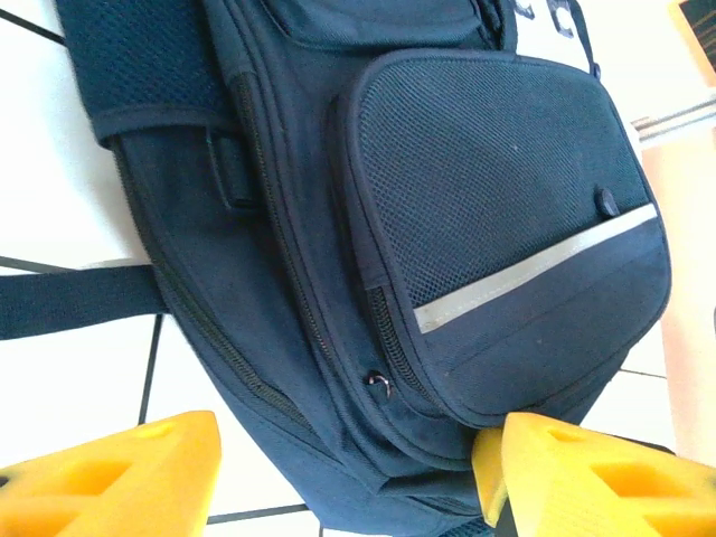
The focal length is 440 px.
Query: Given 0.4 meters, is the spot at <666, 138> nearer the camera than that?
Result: Nope.
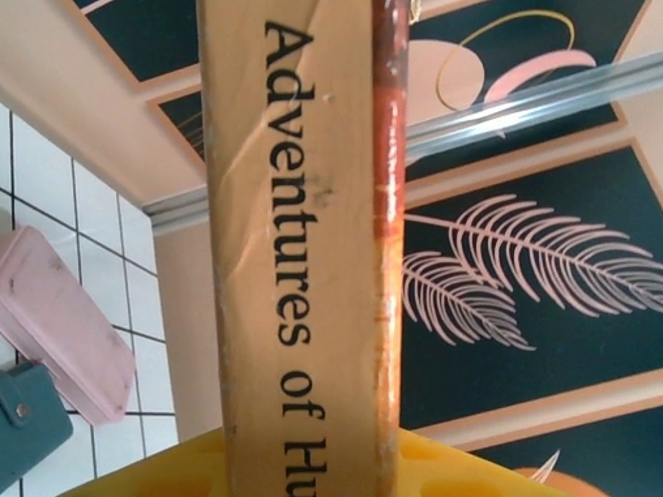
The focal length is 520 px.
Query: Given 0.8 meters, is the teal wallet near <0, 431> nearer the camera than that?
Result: Yep.
